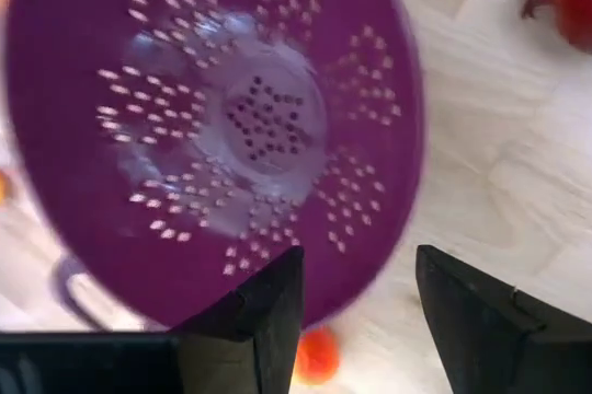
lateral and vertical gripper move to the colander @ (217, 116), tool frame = 6.2 cm left, 3.3 cm up
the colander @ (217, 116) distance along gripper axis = 7.8 cm
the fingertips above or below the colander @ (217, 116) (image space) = below
